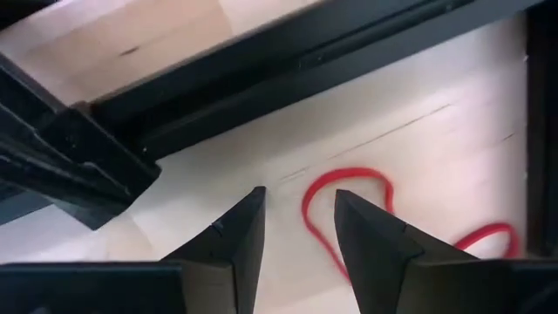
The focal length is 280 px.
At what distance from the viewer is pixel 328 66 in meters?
0.07

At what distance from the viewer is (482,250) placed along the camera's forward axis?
13.2 centimetres

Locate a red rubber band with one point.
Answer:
(353, 172)

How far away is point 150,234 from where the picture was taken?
0.375ft

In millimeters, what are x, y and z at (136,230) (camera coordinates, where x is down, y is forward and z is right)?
(30, 113, -57)

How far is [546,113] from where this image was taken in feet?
0.33

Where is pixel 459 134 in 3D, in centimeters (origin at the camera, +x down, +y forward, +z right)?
(-0.8, 10.6, 6.8)

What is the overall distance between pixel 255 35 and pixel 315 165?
0.06 meters

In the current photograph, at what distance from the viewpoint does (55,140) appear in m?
0.06

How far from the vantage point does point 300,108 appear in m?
0.10

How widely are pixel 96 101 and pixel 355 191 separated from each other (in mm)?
92

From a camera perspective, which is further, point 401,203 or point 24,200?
point 401,203

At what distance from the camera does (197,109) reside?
74 mm

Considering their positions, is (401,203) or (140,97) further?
(401,203)

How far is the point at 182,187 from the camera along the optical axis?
107mm

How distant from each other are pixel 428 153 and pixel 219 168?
0.08m

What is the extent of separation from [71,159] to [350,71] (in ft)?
0.23
